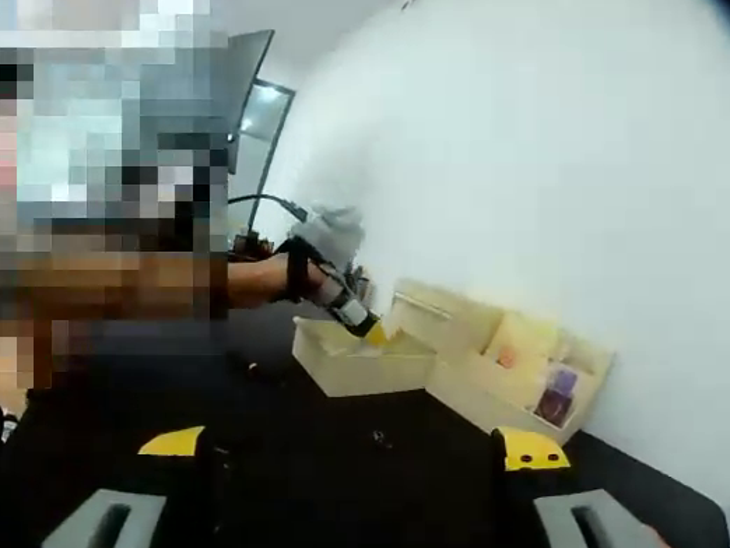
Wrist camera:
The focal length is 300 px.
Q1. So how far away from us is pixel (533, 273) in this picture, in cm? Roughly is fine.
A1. approximately 51 centimeters

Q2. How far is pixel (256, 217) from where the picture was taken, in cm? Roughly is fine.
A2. approximately 248 centimeters

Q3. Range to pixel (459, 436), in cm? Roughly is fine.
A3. approximately 30 centimeters

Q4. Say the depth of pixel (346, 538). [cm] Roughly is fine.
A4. approximately 13 centimeters

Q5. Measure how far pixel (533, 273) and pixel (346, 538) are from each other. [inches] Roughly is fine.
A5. approximately 21 inches

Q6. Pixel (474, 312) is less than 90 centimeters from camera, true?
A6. yes

